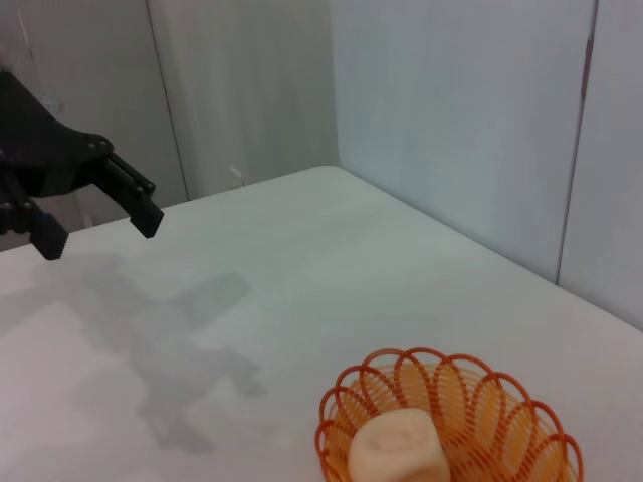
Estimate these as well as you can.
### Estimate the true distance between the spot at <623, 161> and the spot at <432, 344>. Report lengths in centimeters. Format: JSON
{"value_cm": 22.2}

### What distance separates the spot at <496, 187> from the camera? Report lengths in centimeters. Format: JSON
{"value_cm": 64.7}

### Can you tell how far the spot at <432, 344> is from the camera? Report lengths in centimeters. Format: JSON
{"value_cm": 53.9}

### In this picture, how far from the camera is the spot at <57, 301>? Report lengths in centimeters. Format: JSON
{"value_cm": 62.9}

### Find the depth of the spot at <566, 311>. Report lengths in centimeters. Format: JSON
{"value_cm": 57.4}

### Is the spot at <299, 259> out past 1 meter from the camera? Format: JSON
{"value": false}

